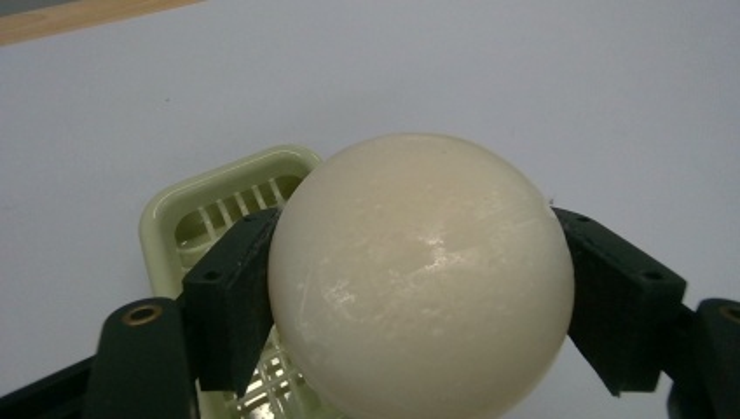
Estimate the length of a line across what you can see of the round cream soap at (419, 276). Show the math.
Actual size ≈ 6.2 cm
Edge pixels: (269, 276), (571, 276)
Apparent size = 571 - 269 = 302 px
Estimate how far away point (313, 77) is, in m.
0.25
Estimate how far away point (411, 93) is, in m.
0.24
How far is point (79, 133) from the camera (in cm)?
22.0
